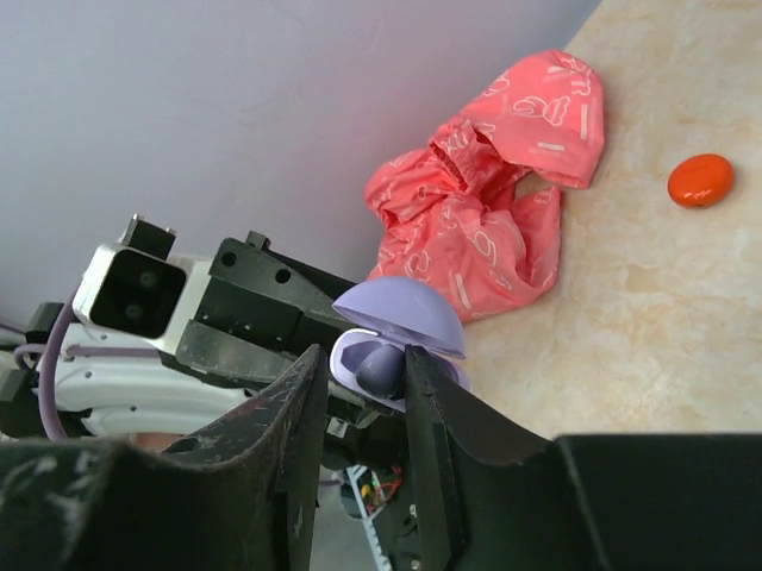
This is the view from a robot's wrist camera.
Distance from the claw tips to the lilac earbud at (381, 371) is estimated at 9 millimetres.
